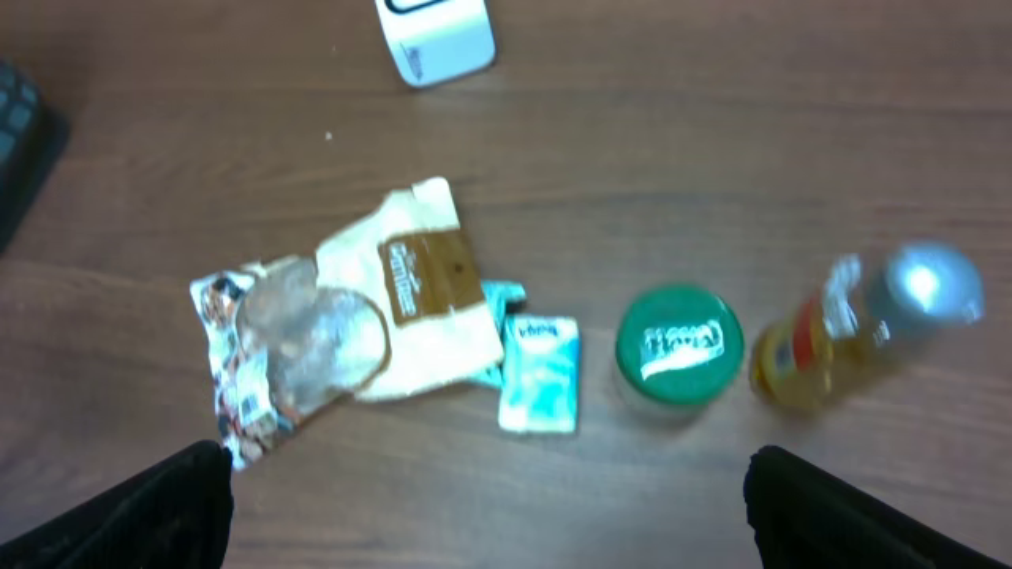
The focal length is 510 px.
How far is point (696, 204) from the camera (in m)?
0.393
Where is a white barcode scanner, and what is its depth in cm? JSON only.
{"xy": [437, 30], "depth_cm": 43.2}
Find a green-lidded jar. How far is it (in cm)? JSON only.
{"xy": [680, 345], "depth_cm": 27.1}
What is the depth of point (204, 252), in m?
0.456
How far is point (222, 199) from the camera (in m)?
0.476
